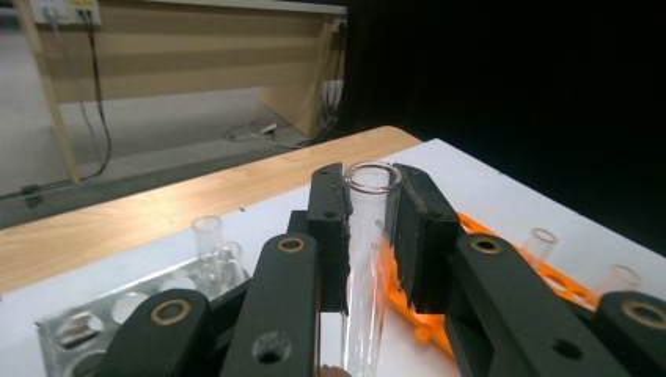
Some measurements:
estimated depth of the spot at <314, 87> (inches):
71.2
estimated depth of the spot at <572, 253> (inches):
15.8
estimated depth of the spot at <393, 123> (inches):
58.5
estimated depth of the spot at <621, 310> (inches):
2.3
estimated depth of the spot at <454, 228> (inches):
3.1
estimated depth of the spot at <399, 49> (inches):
52.6
